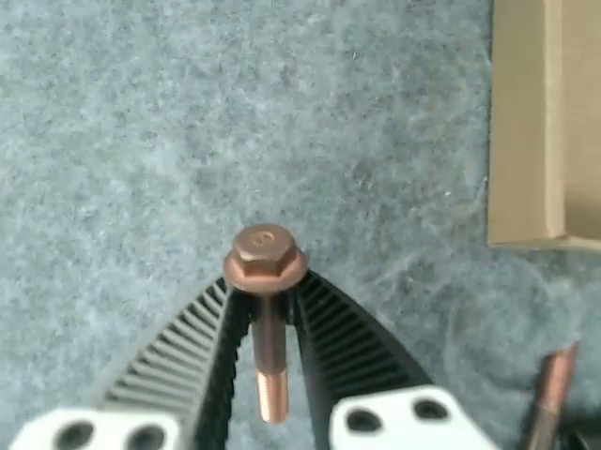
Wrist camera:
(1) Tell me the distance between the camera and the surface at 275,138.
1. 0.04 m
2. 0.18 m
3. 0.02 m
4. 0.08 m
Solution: 2
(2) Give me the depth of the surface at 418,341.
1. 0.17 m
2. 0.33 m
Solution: 1
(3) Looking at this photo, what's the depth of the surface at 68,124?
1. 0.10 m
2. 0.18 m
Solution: 2
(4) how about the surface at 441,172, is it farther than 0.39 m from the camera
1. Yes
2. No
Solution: 2
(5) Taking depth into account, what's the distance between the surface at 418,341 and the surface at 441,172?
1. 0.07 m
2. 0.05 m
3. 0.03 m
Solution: 1
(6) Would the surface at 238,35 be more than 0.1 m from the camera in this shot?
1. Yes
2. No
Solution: 1
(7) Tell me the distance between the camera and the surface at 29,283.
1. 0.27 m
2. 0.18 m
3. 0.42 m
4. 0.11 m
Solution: 2
